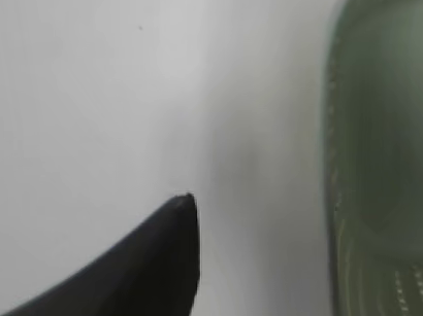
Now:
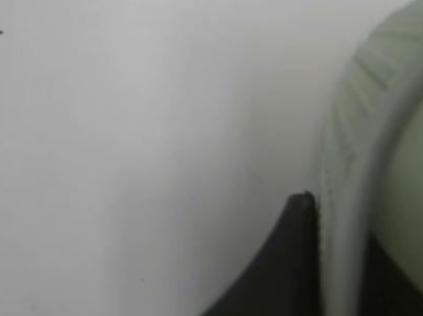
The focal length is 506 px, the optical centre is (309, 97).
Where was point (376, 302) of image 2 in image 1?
on the gripper
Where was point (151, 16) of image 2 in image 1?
out of view
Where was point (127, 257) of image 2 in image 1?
out of view
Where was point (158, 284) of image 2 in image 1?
out of view
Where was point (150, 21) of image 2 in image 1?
out of view
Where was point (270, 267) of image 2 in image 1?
on the gripper
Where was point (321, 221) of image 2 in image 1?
on the gripper
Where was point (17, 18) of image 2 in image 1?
out of view
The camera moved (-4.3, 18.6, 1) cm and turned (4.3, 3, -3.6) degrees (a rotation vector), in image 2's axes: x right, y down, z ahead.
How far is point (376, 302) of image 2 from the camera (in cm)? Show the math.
Match in image 1: it moves with the camera, so can't triangulate
Depth ≈ 7.6 cm
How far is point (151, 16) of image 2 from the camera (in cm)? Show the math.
Match in image 1: out of view, so can't triangulate
Depth ≈ 17.0 cm
